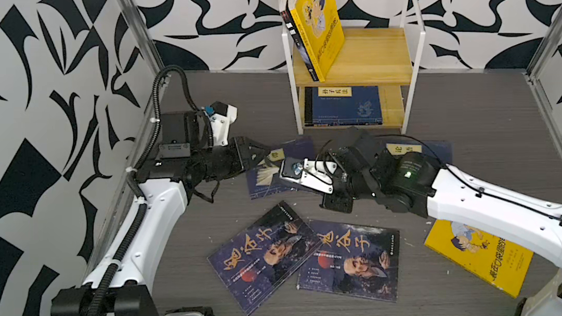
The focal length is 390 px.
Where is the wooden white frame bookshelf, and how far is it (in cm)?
(371, 80), 94.2 cm
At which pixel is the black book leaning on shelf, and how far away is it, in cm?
(287, 15), 78.5 cm
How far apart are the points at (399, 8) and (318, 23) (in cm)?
34.2
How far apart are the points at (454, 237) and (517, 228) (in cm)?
44.1
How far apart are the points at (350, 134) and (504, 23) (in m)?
0.808
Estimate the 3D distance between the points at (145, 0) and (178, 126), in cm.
61.2
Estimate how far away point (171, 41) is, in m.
1.195
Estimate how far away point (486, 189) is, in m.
0.504
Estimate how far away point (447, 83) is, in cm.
123.6
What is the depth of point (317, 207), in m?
0.953
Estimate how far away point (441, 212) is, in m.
0.529
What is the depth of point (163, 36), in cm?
118.0
